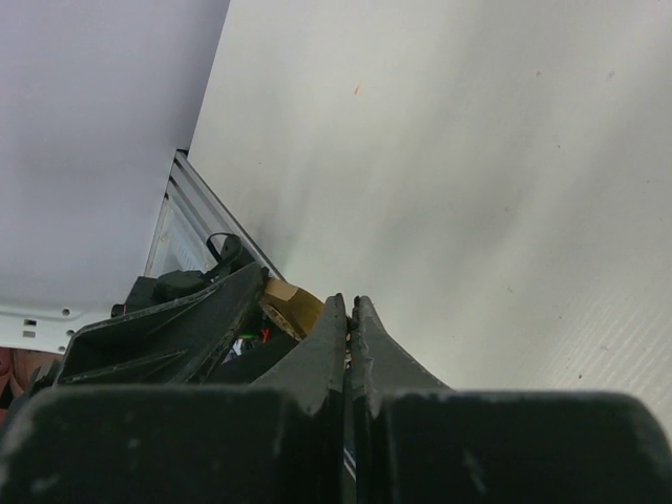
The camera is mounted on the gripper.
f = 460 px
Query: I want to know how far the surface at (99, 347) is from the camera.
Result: around 179 mm
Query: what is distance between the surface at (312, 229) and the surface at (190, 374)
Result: around 299 mm
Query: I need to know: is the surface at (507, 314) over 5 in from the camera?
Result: yes
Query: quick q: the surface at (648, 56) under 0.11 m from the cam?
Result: no
